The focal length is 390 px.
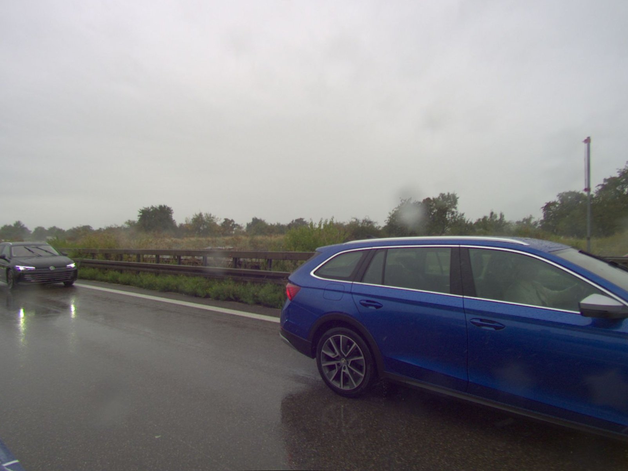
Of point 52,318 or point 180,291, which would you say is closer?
point 180,291

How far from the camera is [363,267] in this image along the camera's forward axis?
164 inches

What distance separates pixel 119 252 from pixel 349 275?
42.4ft

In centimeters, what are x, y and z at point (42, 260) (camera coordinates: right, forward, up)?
(-875, 1210, -79)

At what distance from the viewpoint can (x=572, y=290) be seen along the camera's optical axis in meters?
2.79

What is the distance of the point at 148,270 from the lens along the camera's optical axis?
1242 centimetres

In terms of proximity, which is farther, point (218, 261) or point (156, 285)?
point (218, 261)

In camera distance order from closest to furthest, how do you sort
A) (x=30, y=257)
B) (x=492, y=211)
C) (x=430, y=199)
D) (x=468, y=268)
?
(x=468, y=268) → (x=30, y=257) → (x=492, y=211) → (x=430, y=199)

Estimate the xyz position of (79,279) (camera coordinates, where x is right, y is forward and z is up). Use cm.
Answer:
(-938, 1511, -172)

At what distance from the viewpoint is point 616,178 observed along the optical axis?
6000 centimetres

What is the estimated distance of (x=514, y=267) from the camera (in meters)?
2.92

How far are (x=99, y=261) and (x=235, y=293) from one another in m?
8.40

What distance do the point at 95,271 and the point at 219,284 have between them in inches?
301

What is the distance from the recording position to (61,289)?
1205 centimetres

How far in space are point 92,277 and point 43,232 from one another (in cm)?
293

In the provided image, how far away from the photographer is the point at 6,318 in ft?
24.3

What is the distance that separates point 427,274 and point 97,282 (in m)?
14.4

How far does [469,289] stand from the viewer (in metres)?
3.69

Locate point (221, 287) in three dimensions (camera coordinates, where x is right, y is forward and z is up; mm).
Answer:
(-2301, 9583, -1263)

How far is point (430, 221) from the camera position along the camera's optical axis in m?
73.9

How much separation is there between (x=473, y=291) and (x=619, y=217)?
6110 cm

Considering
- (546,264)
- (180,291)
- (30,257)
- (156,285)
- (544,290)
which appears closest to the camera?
(544,290)
